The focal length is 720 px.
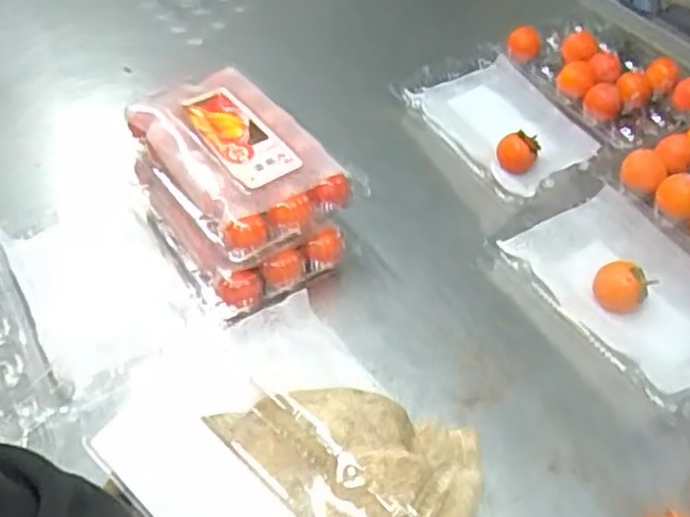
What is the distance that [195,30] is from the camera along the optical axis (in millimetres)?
1042

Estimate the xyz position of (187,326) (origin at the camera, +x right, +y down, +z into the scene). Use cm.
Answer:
(-14.1, 6.1, 64.3)

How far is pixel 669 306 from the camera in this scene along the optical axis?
67.8 cm

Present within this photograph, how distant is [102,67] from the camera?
0.936m

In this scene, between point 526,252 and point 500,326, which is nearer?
point 500,326

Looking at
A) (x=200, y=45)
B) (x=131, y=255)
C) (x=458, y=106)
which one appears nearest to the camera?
(x=131, y=255)

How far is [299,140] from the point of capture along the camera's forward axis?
2.140 feet

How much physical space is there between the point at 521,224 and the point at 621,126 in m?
0.186

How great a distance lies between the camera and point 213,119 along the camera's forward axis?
2.235 feet

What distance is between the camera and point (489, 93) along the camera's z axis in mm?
867

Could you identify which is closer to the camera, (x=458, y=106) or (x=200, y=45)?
(x=458, y=106)

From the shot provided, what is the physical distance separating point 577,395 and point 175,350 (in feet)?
1.128

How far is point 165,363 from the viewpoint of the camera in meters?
0.630

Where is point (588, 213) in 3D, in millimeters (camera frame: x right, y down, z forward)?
(243, -45, 731)

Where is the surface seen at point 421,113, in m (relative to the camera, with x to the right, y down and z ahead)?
(0.087, -0.166, 0.826)

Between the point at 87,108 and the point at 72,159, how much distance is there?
0.101 meters

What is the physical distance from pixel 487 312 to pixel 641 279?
13.7 centimetres

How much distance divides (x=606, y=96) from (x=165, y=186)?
496 mm

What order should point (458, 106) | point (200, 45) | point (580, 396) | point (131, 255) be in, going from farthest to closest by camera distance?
point (200, 45), point (458, 106), point (131, 255), point (580, 396)

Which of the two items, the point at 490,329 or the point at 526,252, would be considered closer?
the point at 490,329

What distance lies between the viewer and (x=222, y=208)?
2.008 feet

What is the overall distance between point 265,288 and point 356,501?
0.762 ft

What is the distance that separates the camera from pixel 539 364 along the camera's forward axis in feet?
2.072
